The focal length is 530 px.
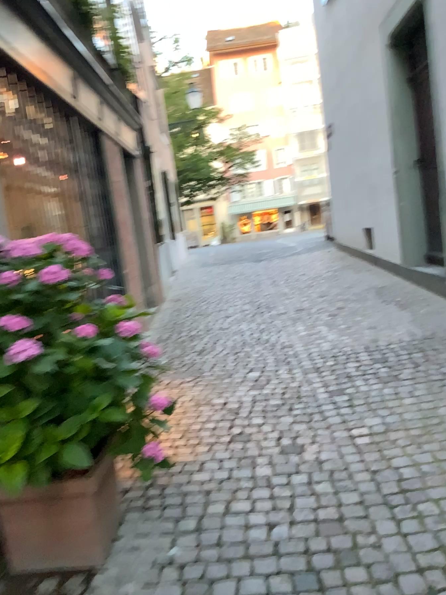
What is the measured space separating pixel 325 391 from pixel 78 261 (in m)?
2.02

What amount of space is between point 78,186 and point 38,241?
2.31 m

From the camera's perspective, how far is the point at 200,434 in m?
3.23

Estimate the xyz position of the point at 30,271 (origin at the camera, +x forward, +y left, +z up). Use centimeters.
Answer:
(196, 71, 10)

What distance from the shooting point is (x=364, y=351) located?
4.33m

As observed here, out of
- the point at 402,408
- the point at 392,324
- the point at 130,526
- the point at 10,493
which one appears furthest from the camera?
the point at 392,324

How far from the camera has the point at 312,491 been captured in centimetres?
248

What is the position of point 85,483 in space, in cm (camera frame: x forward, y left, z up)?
(205, 53, -71)

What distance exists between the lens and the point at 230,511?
2381 millimetres

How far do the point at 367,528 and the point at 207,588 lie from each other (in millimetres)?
685

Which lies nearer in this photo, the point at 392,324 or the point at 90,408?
the point at 90,408

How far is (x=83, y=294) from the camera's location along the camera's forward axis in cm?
224

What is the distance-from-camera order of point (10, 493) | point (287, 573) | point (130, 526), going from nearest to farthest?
point (10, 493), point (287, 573), point (130, 526)

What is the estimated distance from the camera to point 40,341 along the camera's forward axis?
1857 mm

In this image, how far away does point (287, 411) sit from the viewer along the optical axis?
3415mm

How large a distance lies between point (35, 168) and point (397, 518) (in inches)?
111

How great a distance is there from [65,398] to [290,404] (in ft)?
6.28

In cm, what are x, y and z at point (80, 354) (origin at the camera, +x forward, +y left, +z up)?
(198, 53, -21)

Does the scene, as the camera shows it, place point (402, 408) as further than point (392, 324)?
No

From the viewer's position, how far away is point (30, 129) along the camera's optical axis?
11.1 ft

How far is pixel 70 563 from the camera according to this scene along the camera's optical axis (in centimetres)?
204

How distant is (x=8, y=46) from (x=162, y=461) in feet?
8.09
